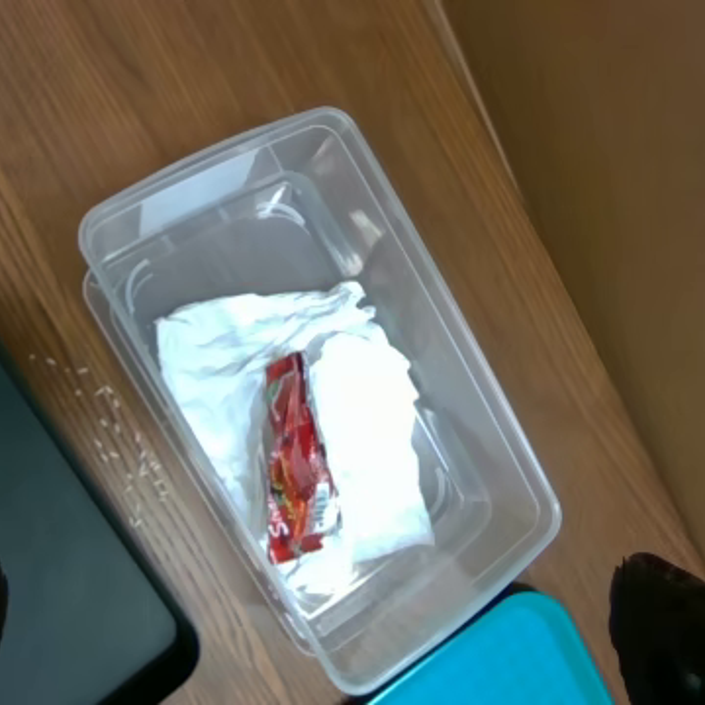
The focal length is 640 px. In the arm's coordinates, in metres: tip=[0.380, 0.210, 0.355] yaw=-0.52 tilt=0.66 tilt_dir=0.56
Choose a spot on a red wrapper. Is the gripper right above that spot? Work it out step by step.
Red wrapper: at (302, 500)
Spot straight below the gripper: (125, 460)
Error right in the image ≈ 0.107 m
Error up in the image ≈ -0.023 m
Image right, in the arm's axes = (cos(yaw), sin(yaw)) = (cos(-0.52), sin(-0.52)) = (0.868, -0.497)
Image up, in the arm's axes = (-sin(yaw), cos(yaw)) = (0.497, 0.868)
Move = error right · image right + error up · image up = 0.107 · (0.868, -0.497) + (-0.023) · (0.497, 0.868) = (0.081, -0.073) m
Target = tip + move = (0.380, 0.210) + (0.081, -0.073) = (0.461, 0.137) m
Distance to move = √(0.081² + (-0.073)²) = 0.109 m
Lined up (within 0.02 m)? 0.109 ≥ 0.02, so no
